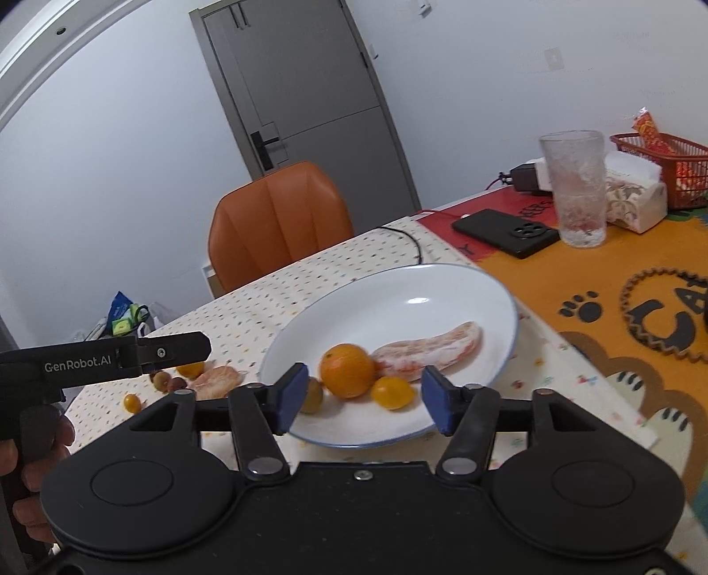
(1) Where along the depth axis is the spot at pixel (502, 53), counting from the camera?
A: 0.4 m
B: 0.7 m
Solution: B: 0.7 m
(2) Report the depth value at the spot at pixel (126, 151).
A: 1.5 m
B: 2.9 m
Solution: A: 1.5 m
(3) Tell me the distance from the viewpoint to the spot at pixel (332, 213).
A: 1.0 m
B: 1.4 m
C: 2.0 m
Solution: A: 1.0 m
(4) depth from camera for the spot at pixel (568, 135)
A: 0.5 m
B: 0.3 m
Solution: B: 0.3 m
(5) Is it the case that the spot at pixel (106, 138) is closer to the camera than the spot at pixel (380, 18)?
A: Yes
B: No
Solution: B: No
